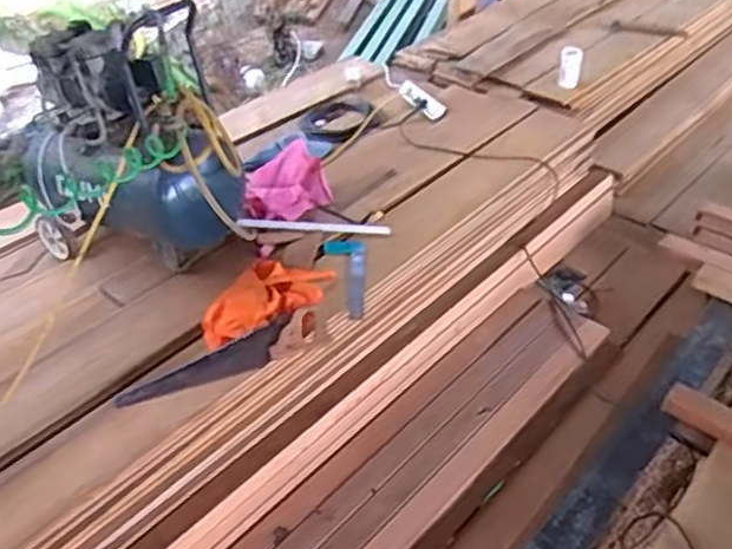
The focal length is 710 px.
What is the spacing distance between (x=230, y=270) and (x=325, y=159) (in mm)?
618

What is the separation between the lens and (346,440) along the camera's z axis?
5.818 ft

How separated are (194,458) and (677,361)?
50.86 inches

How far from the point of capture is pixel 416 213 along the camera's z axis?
2062 mm

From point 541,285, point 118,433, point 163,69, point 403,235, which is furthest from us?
point 541,285

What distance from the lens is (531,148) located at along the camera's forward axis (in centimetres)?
234.8

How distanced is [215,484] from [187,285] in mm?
527

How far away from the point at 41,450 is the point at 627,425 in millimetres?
1339

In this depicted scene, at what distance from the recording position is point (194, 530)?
59.50 inches

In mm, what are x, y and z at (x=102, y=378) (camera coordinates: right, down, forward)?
(-598, 235, 1586)

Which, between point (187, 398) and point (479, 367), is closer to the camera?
point (187, 398)

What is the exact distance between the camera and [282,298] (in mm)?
1678

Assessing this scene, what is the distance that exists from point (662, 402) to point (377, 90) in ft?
5.397

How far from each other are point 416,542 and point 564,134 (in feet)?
4.866

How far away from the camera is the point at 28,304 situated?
188.4 centimetres

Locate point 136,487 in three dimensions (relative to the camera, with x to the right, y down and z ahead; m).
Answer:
(-0.465, 0.430, 1.425)

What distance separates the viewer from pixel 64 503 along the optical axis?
1.329 metres

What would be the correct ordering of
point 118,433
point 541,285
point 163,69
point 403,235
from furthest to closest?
1. point 541,285
2. point 403,235
3. point 163,69
4. point 118,433

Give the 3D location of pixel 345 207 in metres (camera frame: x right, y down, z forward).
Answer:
(-0.061, -0.195, 2.053)

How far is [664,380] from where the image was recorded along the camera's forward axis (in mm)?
1910

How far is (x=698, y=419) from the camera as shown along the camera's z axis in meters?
1.745

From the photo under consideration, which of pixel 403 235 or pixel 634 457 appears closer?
pixel 634 457

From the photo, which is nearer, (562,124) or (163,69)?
(163,69)
